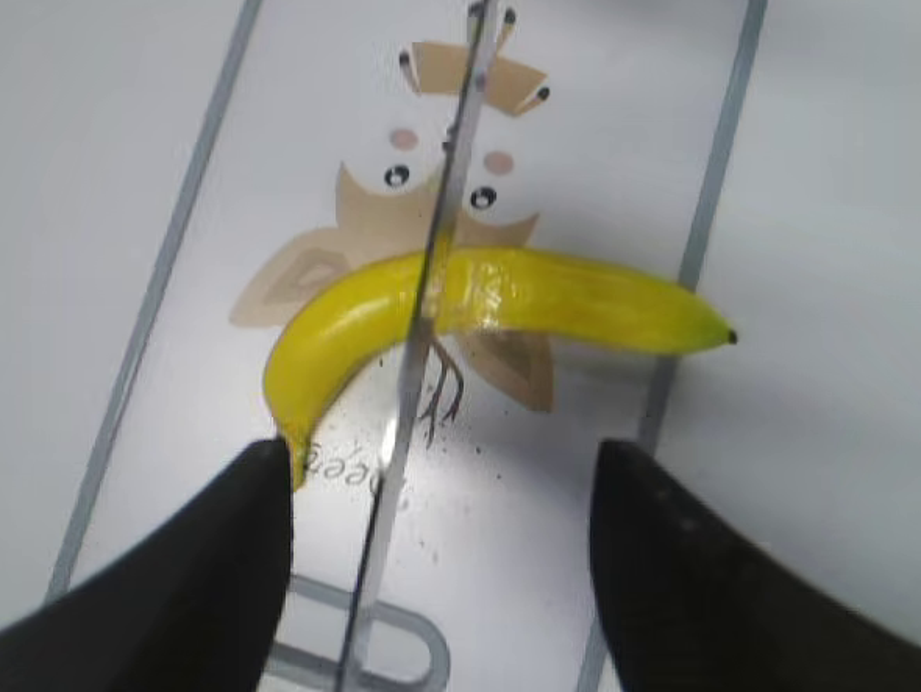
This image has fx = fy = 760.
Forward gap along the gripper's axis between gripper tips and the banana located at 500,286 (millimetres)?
Something like 161 millimetres.
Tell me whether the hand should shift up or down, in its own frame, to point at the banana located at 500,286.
It's down.
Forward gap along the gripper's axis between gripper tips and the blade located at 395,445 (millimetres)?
Something like 168 millimetres.
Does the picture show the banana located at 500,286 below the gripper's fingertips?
No.
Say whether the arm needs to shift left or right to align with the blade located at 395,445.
My answer: left.
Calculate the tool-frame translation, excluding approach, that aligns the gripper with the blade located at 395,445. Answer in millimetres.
Go 15 millimetres to the left and 93 millimetres down.
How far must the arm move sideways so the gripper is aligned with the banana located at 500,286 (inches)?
0.9 inches to the right.
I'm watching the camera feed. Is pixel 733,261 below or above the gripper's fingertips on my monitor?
Pixel 733,261 appears above the gripper's fingertips in the image.
